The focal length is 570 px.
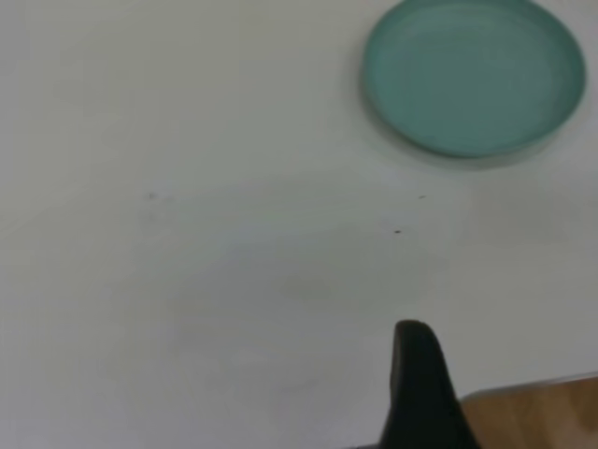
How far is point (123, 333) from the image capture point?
44.5 cm

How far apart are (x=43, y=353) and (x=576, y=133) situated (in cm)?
48.0

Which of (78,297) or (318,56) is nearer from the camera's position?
(78,297)

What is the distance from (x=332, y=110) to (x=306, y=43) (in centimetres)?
8.5

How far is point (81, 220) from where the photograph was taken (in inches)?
19.25

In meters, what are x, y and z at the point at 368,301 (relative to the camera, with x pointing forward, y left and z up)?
(0.450, -0.050, -0.055)

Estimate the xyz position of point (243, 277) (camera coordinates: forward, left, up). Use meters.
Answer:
(0.462, 0.050, -0.037)

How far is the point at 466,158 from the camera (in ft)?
1.650

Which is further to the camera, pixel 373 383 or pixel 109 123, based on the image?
pixel 109 123

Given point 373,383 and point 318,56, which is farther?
point 318,56

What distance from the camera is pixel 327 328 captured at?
0.442 metres

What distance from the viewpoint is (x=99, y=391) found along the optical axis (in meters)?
0.426

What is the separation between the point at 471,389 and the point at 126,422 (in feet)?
0.822

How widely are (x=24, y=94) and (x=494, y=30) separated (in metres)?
0.452

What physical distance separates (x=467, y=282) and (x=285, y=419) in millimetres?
176

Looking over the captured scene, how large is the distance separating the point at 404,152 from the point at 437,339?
0.561 ft

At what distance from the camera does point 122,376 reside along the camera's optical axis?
43.1 cm

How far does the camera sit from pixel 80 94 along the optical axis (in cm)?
54.7

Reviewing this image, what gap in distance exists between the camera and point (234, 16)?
585mm

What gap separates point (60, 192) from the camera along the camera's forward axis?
19.74 inches

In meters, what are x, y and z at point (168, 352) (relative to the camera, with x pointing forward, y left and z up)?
(0.438, 0.104, -0.092)
